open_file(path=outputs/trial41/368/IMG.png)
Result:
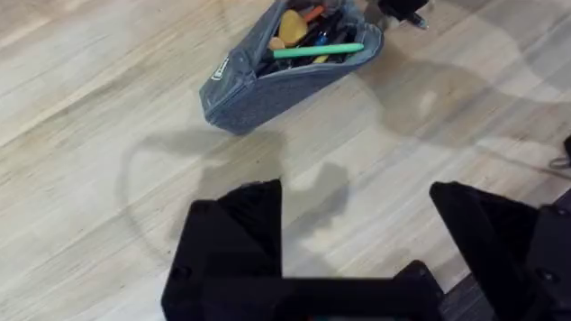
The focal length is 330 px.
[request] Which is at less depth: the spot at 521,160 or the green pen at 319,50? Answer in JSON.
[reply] {"result": "green pen at 319,50"}
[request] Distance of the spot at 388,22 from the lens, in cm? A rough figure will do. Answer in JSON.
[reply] {"result_cm": 46}
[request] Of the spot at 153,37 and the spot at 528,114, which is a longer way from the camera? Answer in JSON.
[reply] {"result": "spot at 528,114"}
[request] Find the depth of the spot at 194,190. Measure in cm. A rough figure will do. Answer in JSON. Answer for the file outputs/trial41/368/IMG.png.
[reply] {"result_cm": 41}
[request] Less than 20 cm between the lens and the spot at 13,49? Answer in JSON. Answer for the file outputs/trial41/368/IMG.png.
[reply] {"result": false}
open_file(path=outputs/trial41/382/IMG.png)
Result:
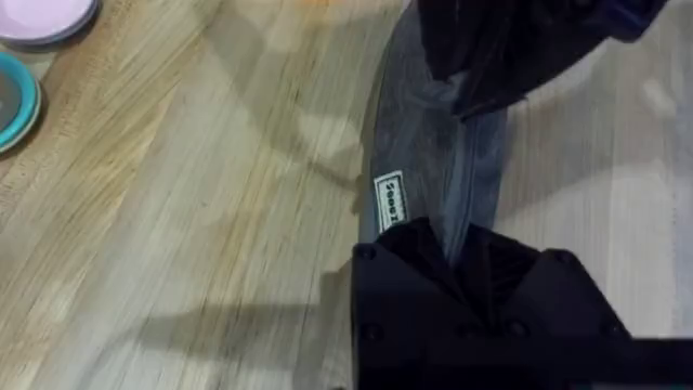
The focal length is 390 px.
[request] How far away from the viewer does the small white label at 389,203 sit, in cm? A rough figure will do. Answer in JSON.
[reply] {"result_cm": 22}
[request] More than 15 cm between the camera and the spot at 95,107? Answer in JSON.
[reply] {"result": true}
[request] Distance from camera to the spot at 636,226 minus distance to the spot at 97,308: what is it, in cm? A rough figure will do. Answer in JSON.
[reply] {"result_cm": 4}
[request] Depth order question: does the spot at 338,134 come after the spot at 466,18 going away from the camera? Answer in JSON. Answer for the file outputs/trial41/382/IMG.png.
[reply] {"result": true}
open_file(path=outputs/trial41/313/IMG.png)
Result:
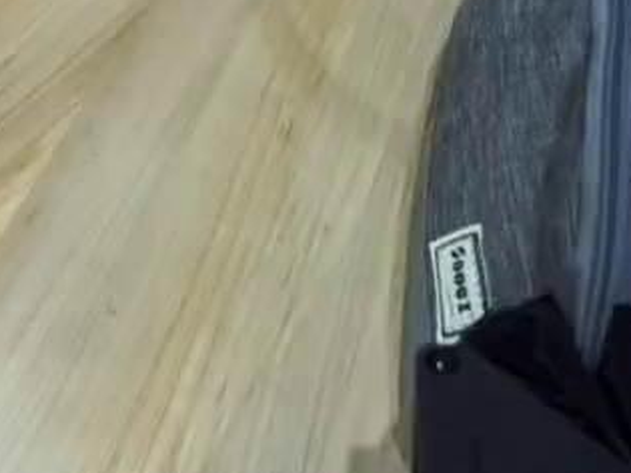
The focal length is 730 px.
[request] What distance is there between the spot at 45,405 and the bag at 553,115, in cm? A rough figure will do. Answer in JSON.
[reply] {"result_cm": 19}
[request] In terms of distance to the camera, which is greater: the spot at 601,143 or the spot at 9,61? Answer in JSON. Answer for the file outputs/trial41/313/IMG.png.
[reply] {"result": "spot at 9,61"}
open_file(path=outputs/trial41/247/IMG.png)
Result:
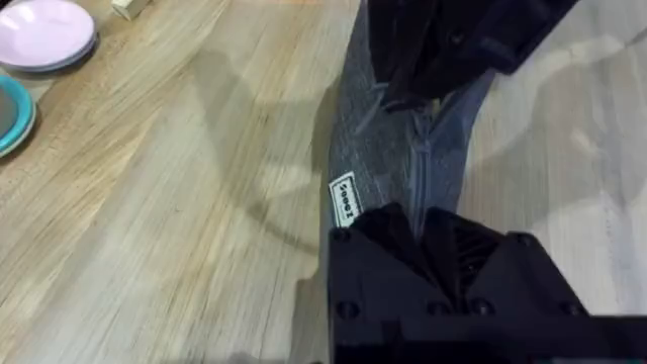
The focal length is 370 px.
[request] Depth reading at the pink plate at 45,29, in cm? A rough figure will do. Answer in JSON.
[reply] {"result_cm": 31}
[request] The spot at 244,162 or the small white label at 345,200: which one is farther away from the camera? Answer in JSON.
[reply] {"result": "spot at 244,162"}
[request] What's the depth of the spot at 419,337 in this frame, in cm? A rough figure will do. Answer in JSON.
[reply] {"result_cm": 9}
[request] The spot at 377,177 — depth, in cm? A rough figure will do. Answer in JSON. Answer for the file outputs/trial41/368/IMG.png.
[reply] {"result_cm": 46}
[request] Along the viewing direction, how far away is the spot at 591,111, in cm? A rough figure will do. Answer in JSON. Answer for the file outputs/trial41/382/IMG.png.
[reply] {"result_cm": 31}
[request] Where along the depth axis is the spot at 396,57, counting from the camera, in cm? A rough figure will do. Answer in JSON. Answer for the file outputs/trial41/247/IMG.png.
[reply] {"result_cm": 17}
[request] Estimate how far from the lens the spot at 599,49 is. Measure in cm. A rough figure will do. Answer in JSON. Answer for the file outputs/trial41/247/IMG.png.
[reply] {"result_cm": 39}
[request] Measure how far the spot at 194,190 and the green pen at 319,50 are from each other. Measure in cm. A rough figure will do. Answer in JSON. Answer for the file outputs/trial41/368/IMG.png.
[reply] {"result_cm": 23}
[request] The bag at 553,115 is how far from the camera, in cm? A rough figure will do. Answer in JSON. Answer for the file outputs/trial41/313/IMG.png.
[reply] {"result_cm": 21}
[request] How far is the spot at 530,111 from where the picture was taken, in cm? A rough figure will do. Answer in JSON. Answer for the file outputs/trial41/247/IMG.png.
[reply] {"result_cm": 34}
